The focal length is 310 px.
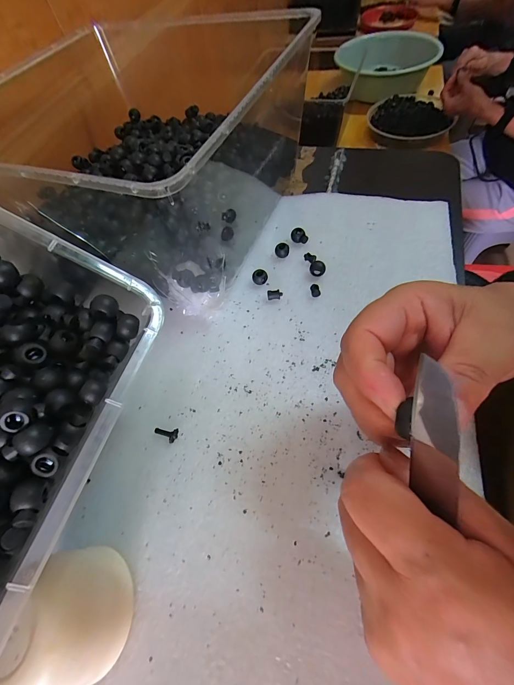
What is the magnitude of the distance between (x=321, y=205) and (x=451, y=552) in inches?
13.73

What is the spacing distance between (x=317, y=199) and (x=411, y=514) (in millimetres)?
349

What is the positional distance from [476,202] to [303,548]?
101.8 cm

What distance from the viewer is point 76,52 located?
1.286 ft

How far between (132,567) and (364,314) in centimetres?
21.0

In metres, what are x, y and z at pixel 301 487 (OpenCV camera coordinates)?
(0.031, 0.101, 0.213)

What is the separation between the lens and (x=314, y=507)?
0.205m

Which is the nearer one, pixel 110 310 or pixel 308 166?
pixel 110 310

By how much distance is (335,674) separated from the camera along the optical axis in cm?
15.7

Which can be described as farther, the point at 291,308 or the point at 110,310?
the point at 291,308

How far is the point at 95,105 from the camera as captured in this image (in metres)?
0.440

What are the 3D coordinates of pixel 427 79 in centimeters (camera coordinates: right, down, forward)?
(50.7, -78.3, 90.9)

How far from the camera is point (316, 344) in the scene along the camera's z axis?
277mm

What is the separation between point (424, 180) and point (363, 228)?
0.177 m

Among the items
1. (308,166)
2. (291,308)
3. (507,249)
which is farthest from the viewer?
(507,249)

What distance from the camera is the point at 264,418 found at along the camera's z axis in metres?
0.244

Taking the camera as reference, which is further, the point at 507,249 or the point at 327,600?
the point at 507,249

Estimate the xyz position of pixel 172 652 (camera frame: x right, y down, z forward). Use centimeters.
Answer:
(-4.6, 16.9, 16.6)

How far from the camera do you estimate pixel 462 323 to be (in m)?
0.143

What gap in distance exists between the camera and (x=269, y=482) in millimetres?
214

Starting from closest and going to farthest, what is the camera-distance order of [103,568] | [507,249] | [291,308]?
1. [103,568]
2. [291,308]
3. [507,249]

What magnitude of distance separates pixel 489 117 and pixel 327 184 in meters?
0.718

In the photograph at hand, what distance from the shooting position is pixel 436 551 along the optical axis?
0.340 ft
